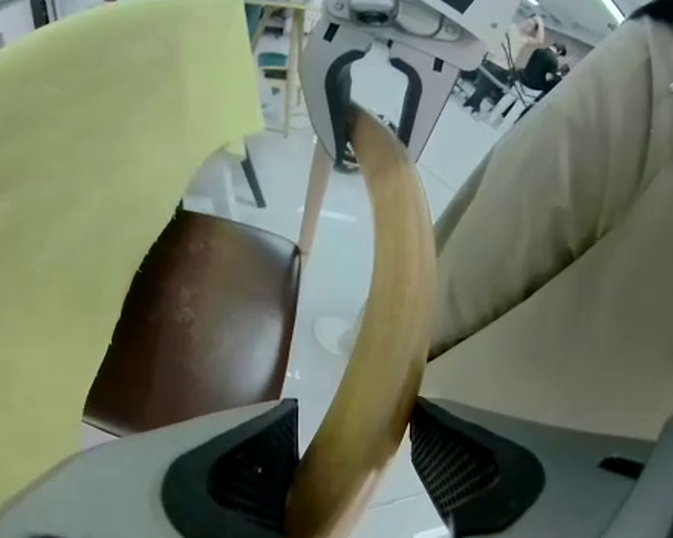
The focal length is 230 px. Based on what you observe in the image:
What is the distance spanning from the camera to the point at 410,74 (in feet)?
0.423

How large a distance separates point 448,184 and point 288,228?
1221 mm

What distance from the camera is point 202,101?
0.903 ft

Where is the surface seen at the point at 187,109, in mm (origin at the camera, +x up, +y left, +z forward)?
(211, 195, 245)

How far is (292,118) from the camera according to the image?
4.759 feet

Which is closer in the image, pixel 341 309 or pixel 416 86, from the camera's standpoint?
pixel 416 86

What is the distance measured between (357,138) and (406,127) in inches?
1.50

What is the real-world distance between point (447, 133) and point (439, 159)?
657 mm

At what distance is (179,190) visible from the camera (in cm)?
28.1

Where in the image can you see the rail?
(386, 277)

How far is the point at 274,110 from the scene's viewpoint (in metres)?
1.469

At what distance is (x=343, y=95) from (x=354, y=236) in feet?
2.943

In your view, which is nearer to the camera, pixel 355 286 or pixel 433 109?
pixel 433 109

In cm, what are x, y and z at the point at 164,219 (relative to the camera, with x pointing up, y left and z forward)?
(6.5, 21.7, 25.7)

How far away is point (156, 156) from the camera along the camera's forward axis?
0.701 ft

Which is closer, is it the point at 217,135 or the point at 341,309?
the point at 217,135

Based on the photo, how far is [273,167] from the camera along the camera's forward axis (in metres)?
1.154

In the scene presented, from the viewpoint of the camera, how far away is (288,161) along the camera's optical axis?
1.206 metres
